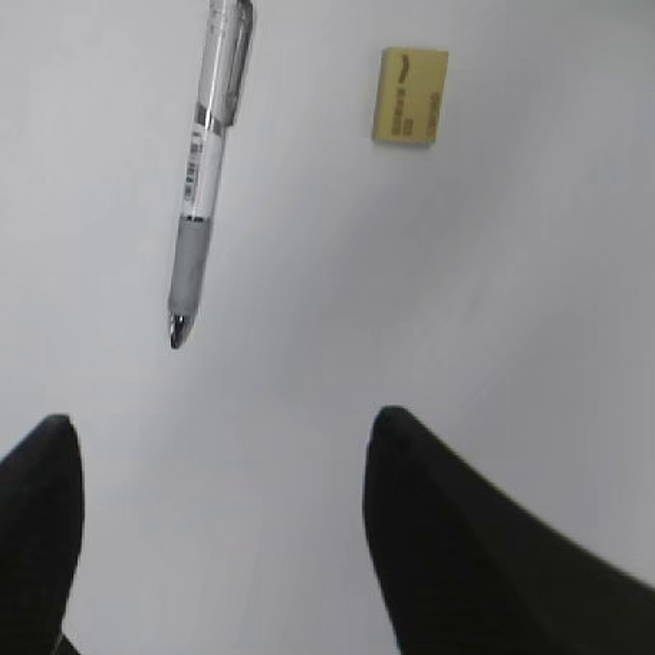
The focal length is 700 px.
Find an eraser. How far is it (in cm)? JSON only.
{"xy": [412, 75], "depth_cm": 24.1}
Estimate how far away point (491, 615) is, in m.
0.07
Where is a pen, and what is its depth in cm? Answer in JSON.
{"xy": [221, 29], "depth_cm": 23.6}
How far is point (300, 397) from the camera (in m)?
0.29
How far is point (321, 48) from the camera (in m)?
0.25
